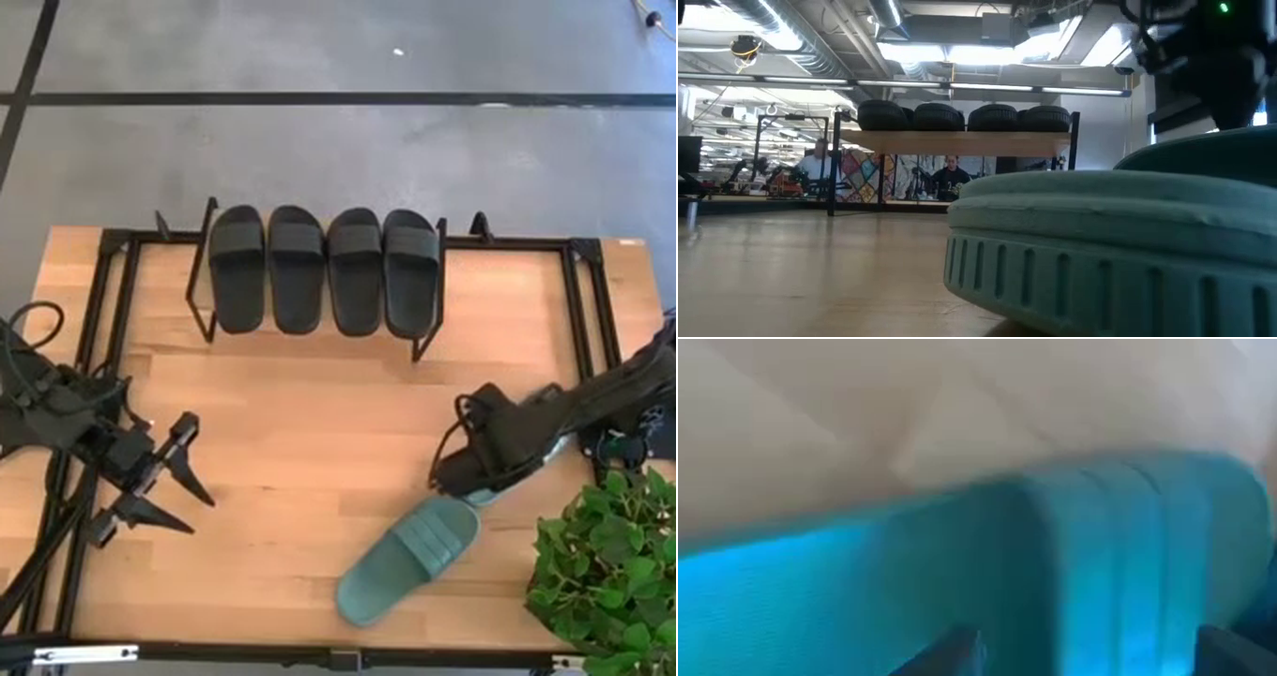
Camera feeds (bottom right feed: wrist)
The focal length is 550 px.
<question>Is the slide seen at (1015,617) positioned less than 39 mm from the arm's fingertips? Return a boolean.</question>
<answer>false</answer>
